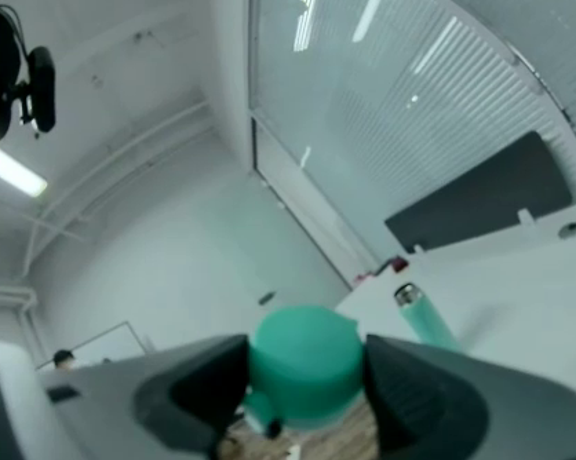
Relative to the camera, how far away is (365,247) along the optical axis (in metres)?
1.444

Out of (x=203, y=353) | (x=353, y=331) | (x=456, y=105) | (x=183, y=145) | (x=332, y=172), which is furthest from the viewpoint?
(x=183, y=145)

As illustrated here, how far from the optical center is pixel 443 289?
57.2 cm

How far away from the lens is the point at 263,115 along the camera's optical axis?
1542 millimetres

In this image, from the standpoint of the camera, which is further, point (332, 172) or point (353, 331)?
point (332, 172)

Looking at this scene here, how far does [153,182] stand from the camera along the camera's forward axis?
2610mm

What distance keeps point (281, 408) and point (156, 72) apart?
114.70 inches

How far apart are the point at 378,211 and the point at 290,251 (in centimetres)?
136.5

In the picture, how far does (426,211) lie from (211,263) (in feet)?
7.596

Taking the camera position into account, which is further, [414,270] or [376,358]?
[414,270]

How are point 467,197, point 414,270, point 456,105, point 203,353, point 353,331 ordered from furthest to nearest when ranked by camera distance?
point 414,270 > point 467,197 > point 456,105 > point 353,331 > point 203,353

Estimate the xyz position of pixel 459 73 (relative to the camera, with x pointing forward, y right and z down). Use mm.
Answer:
(404, 487, -463)

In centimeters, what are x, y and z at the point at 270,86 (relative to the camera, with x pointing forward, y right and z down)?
(122.9, -12.5, -96.0)

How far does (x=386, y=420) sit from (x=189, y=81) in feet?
10.197

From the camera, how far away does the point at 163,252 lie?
2.409 metres

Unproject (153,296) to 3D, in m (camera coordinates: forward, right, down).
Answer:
(2.265, -1.670, 0.811)

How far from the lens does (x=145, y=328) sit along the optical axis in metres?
2.156

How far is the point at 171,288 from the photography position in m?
2.318

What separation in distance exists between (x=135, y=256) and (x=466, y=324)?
3.112 metres

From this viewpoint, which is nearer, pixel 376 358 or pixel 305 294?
pixel 376 358

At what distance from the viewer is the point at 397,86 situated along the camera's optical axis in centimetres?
60.1

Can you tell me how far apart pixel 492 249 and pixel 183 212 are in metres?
2.903

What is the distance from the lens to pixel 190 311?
228.1 centimetres
